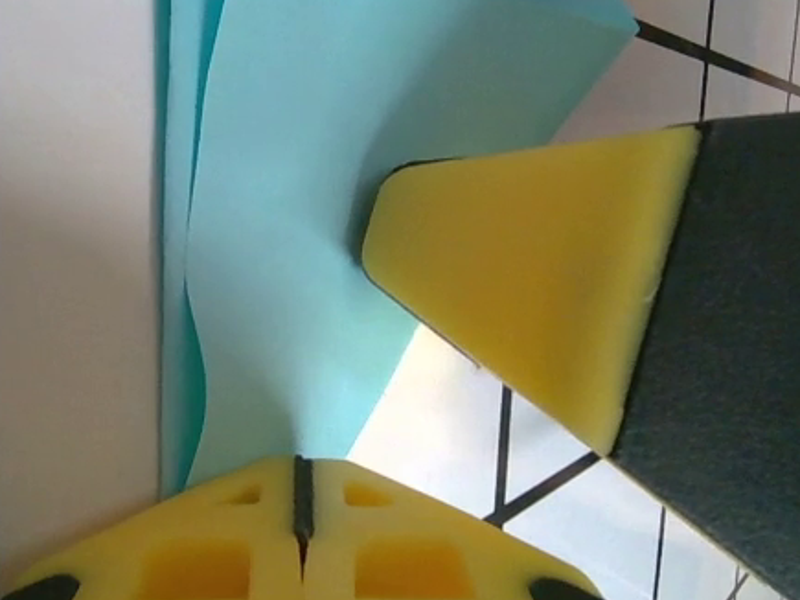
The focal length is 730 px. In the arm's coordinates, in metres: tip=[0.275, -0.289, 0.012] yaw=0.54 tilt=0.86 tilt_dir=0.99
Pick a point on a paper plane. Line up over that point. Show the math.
Paper plane: at (333, 153)
Going straight down, the gripper lands at: (280, 485)
Offset right in the picture: about 0.009 m
Offset up in the picture: about 0.044 m
Picture right, in the arm's axes = (cos(yaw), sin(yaw)) = (cos(0.54), sin(0.54)) = (0.858, 0.514)
Picture up, in the arm's axes = (-sin(yaw), cos(yaw)) = (-0.514, 0.858)
Move = offset right * picture right + offset up * picture up = 0.009 * (0.858, 0.514) + 0.044 * (-0.514, 0.858) = (-0.015, 0.042) m
Target = tip + move = (0.275, -0.289) + (-0.015, 0.042) = (0.260, -0.247) m
Length of the move = sqrt((-0.015)^2 + 0.042^2) = 0.045 m
Lined up to begin with (within 0.02 m)? 0.045 >= 0.02, so no
